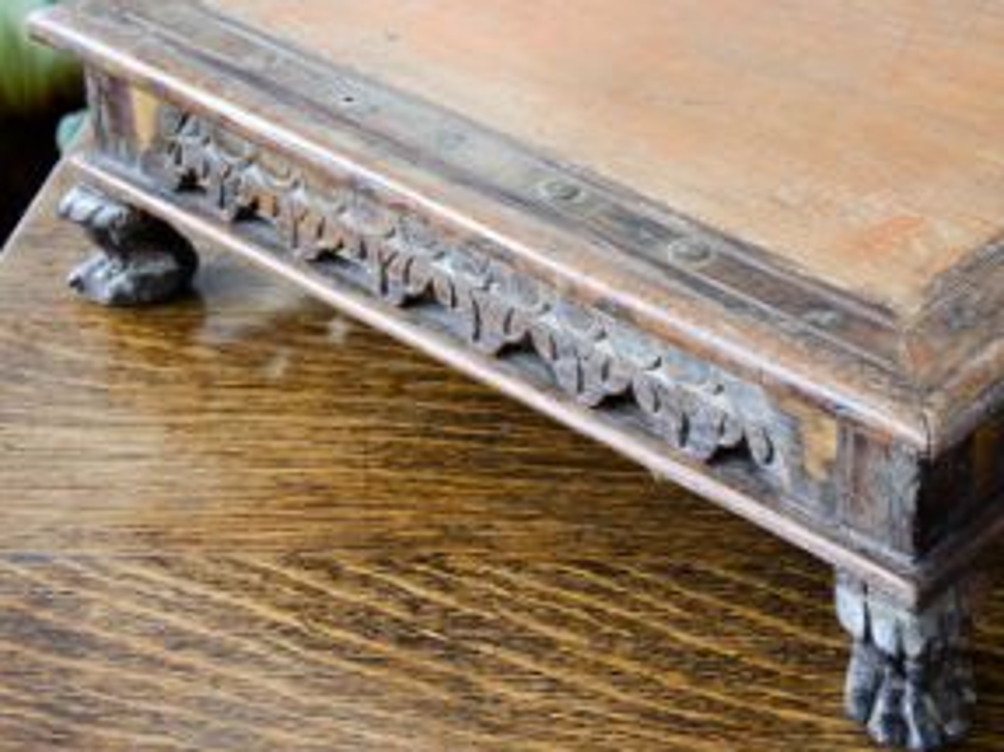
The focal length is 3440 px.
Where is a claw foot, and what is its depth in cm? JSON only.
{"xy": [907, 666], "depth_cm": 131.5}
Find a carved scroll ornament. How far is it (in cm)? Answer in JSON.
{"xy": [477, 295], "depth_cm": 137.8}
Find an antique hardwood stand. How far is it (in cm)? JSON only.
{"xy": [799, 152], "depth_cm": 137.6}
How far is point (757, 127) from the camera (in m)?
1.392
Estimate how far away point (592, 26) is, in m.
1.462
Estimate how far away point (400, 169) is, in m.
1.371
